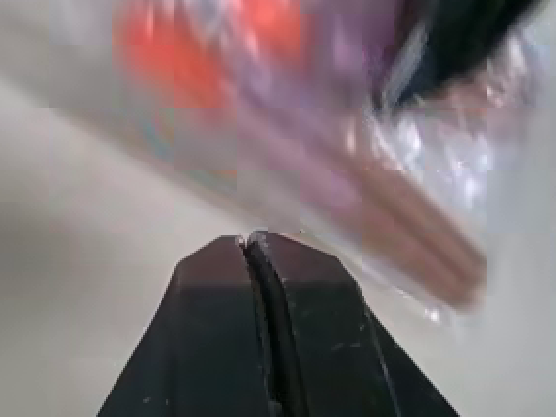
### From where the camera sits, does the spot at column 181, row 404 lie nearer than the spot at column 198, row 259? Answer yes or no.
Yes.

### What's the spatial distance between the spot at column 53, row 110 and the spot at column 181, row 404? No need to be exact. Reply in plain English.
It comes to 15 centimetres.

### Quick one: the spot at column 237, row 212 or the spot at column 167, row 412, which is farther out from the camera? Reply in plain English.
The more distant is the spot at column 237, row 212.

